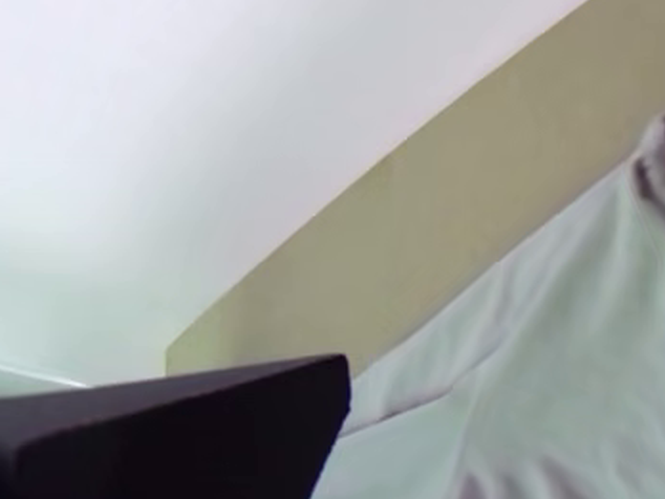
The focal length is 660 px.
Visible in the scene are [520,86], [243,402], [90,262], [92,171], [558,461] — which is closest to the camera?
[243,402]

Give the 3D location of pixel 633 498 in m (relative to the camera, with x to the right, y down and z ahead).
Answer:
(0.130, 0.118, 0.264)

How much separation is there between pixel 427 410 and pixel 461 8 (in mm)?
268

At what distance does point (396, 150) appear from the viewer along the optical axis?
1.725ft

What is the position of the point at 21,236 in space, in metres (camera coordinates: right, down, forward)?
(-0.379, -0.009, 0.726)

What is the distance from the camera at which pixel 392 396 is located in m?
0.442

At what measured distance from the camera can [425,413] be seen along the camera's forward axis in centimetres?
40.7

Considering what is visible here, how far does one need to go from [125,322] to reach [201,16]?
0.592 meters

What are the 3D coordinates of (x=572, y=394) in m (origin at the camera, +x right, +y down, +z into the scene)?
(0.116, 0.074, 0.305)

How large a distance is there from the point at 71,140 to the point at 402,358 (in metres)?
0.361

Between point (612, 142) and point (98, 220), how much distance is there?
1.801 ft

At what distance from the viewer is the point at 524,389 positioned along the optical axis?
33.3 centimetres

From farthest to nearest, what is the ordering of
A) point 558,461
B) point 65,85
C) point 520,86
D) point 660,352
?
point 65,85 → point 520,86 → point 558,461 → point 660,352

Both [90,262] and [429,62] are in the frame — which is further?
[90,262]

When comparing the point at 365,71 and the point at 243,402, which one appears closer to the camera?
the point at 243,402

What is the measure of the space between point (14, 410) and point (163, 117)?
0.508 metres

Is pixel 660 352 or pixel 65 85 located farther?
pixel 65 85

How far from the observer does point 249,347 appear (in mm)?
706

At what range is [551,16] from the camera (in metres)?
0.403

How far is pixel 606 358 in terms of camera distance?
0.948 feet

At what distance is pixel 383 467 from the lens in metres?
0.438

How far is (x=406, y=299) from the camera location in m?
0.467

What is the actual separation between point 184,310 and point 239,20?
0.519 meters
